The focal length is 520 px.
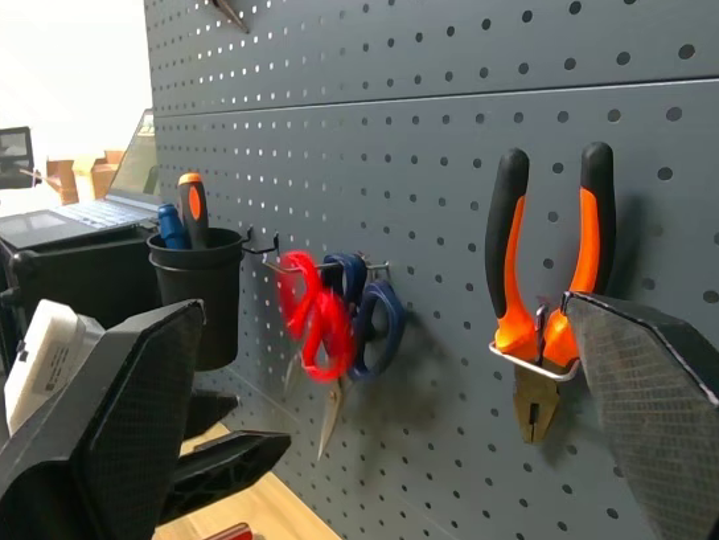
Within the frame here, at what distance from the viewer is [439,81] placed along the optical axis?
0.964 feet

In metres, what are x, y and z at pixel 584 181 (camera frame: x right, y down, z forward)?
(0.094, -0.037, 0.222)

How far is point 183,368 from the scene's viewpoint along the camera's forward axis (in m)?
0.091

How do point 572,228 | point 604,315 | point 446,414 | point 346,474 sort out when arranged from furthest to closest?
point 346,474 → point 446,414 → point 572,228 → point 604,315

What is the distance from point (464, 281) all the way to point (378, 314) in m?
0.062

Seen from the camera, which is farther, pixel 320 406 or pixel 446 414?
pixel 320 406

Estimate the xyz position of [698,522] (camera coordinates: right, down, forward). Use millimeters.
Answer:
(44, 33, 69)

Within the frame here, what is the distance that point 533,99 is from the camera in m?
0.254

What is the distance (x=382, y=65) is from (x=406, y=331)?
171 millimetres

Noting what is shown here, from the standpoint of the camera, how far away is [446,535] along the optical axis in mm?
362

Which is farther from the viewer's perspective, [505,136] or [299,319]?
[299,319]

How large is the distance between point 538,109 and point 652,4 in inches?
2.35

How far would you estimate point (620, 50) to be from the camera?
0.222 meters

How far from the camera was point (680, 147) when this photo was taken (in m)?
0.212

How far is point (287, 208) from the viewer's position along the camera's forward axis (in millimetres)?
442

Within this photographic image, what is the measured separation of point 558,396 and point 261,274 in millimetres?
313

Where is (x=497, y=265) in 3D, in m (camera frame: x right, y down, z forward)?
(0.062, -0.002, 0.238)

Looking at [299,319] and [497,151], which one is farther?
[299,319]

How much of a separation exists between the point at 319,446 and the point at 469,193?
291mm

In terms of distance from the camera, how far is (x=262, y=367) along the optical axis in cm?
53.8

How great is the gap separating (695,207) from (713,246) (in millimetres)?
17

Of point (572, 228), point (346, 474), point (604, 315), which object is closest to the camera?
point (604, 315)

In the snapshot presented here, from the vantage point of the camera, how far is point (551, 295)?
0.872 feet
